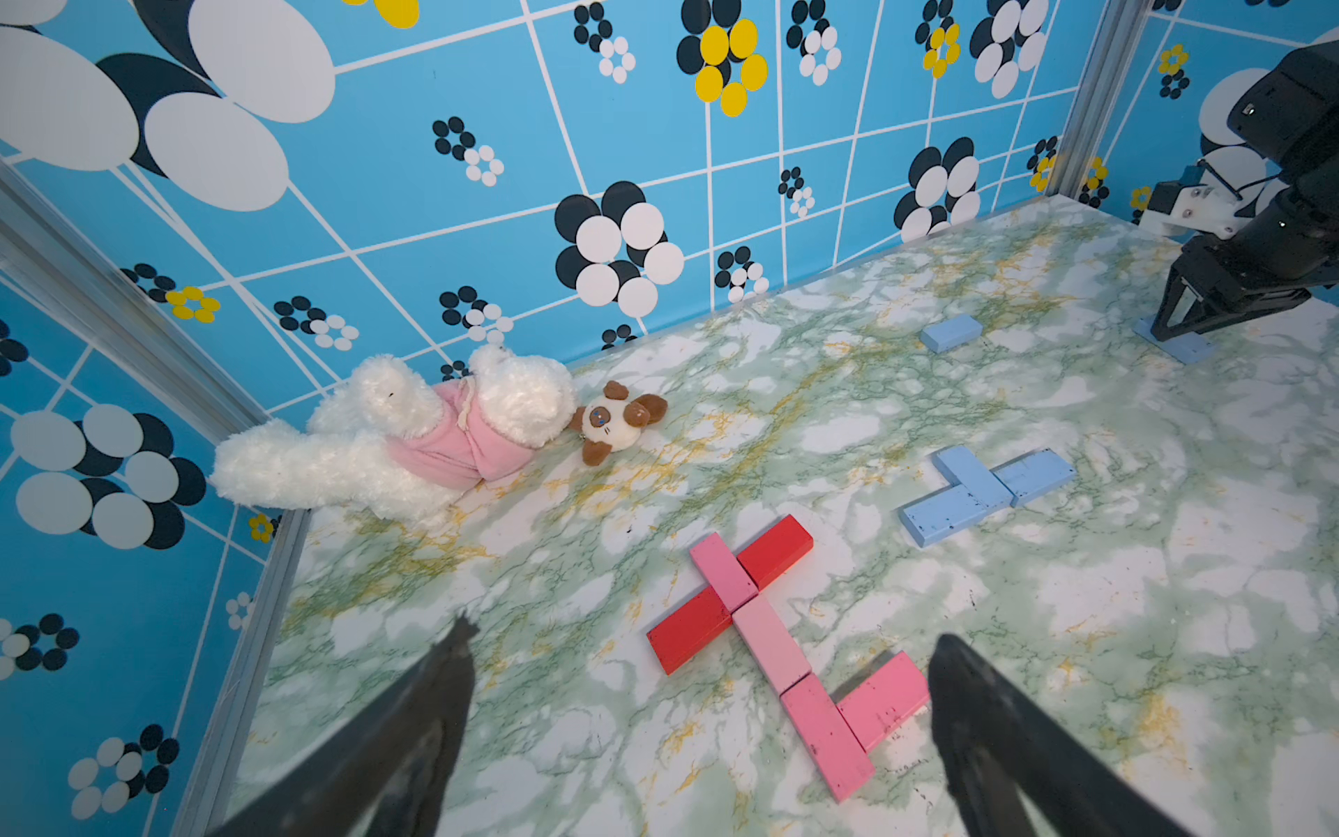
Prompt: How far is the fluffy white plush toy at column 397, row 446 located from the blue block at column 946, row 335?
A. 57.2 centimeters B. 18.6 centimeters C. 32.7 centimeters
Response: A

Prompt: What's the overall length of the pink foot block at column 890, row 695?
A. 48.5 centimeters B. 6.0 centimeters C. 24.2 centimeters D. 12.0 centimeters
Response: B

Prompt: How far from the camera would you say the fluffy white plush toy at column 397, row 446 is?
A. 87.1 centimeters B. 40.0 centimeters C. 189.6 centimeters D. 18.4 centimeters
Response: B

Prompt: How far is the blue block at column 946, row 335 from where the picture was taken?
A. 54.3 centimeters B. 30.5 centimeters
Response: A

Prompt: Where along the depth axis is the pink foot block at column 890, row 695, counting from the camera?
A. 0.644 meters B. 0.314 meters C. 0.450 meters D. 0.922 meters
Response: B

